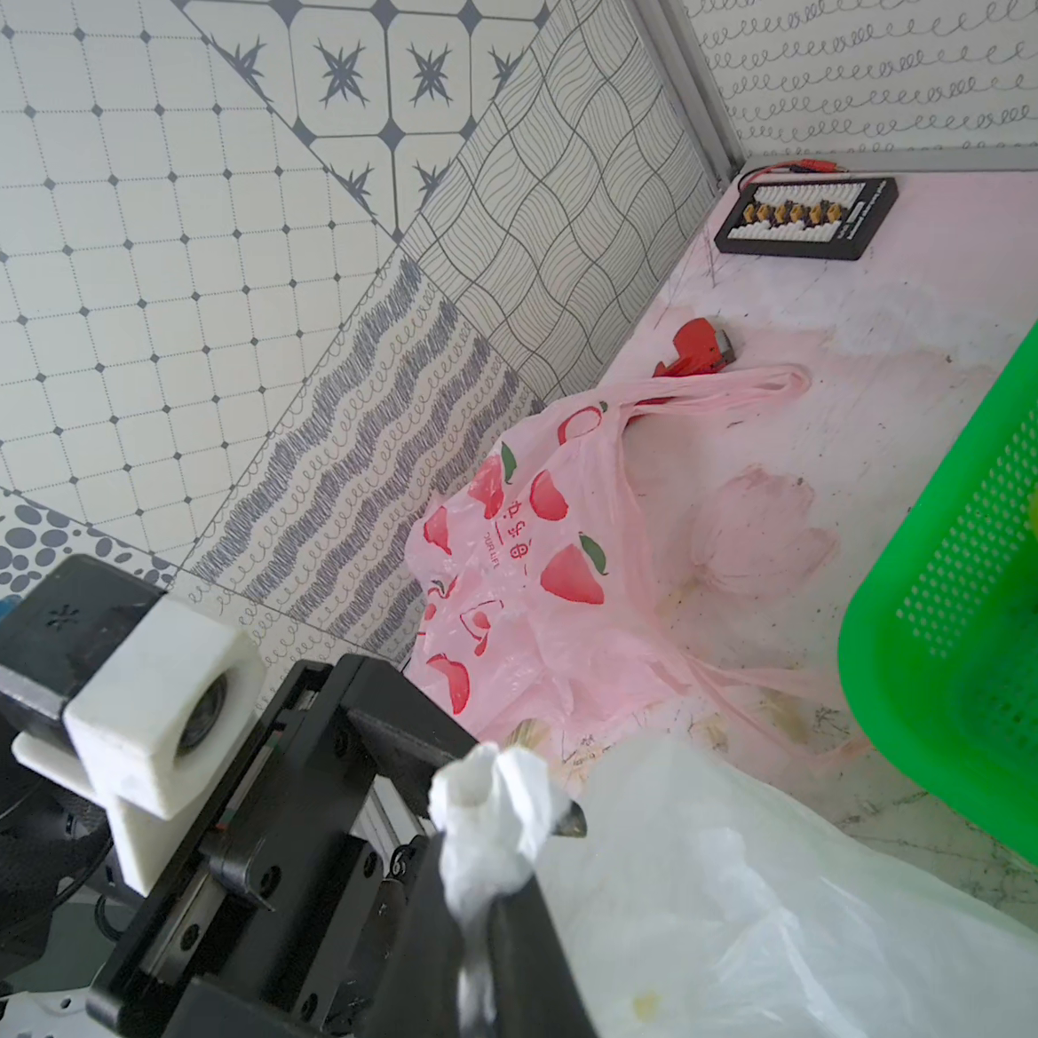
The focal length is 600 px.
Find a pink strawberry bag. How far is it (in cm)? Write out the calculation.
Location: (542, 641)
Edges: (603, 385), (636, 717)
Apparent span = √((636 - 603)² + (717 - 385)²) = 334 px
Physical span ≈ 26.6 cm
Distance from the camera = focal length · physical span / apparent span = 600 · 26.6 / 334 = 47.8 cm
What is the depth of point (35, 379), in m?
0.456
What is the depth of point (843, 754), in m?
0.385
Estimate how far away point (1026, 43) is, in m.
0.426
